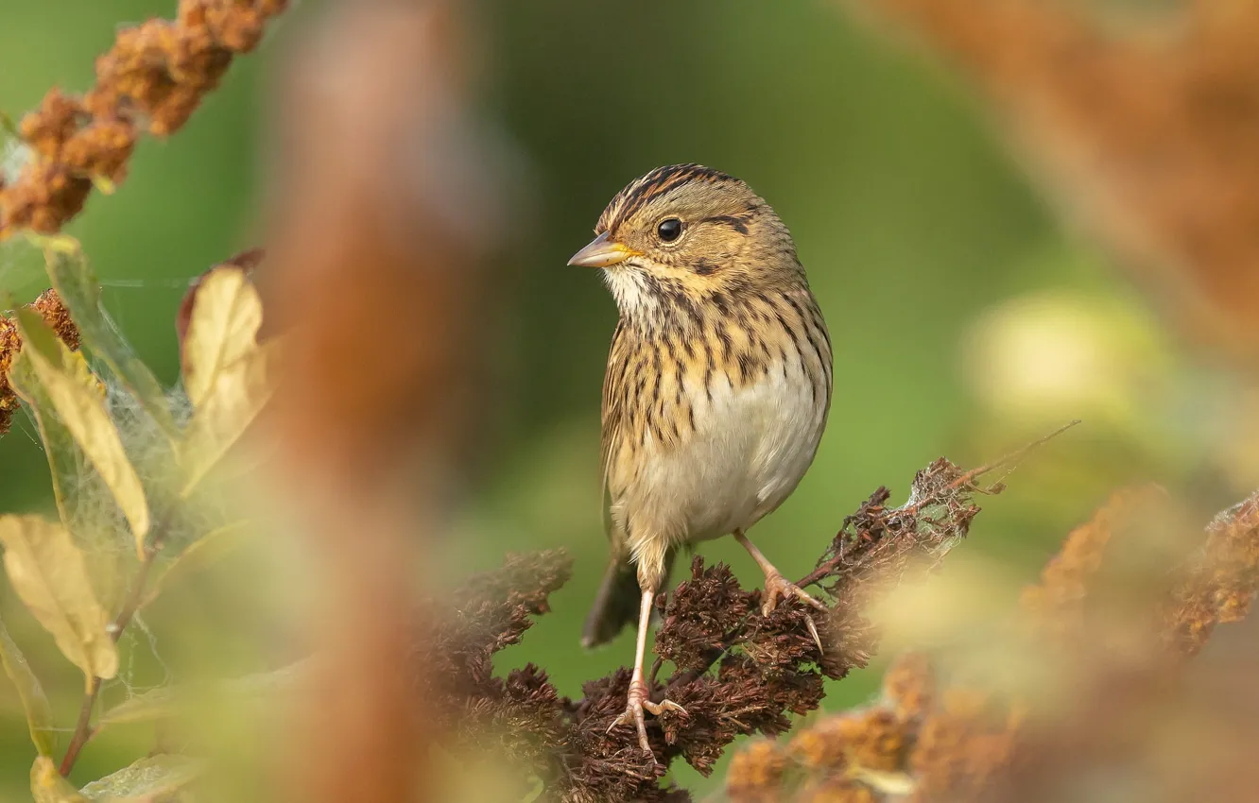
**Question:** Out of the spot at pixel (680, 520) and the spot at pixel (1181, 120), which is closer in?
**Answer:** The spot at pixel (1181, 120).

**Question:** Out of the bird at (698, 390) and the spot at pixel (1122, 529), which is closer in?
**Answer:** The spot at pixel (1122, 529).

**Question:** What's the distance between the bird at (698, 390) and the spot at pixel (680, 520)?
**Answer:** About 2.9 centimetres.

